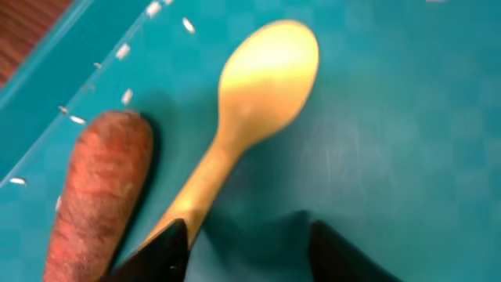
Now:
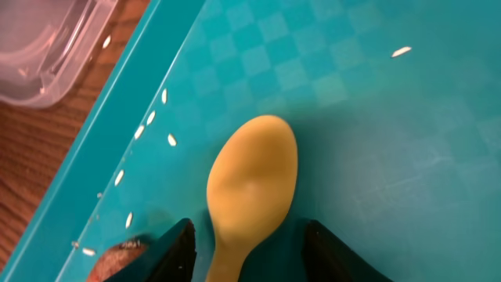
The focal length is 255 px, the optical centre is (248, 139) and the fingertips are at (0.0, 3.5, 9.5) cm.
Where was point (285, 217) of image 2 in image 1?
[289, 123]
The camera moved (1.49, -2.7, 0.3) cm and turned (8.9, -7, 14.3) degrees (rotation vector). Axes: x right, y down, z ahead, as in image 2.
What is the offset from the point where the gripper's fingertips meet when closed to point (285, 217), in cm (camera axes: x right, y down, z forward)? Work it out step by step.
Same point in image 1: (289, 123)
Lens distortion: small
Corrected for the turn = (289, 123) rotated by (-8.9, 7, -14.3) degrees = (321, 149)
Disparity in y = 149 - 217 = -68 px
Pixels from centre = 149 - 139 = 10 px
Depth = (focal length * move down - pixels from centre * move ahead) / disparity = (255 * (-2.7) - 10 * 0.3) / (-68) = (-688.5 - 3) / (-68) = -691.5 / (-68) = 10.2 cm
Right of the camera = (x - centre x) * depth / focal length = (285 - 248) * 10.2 / 255 = 1.5 cm
Down from the camera = (y - centre y) * depth / focal length = (217 - 139) * 10.2 / 255 = 3.1 cm
Offset = (right, down, depth) - fingertips = (1.5, 3.1, 10.2) - (0.0, 3.5, 9.5) = (1.5, -0.4, 0.7) cm
Would closing now pinch that exact spot? maybe
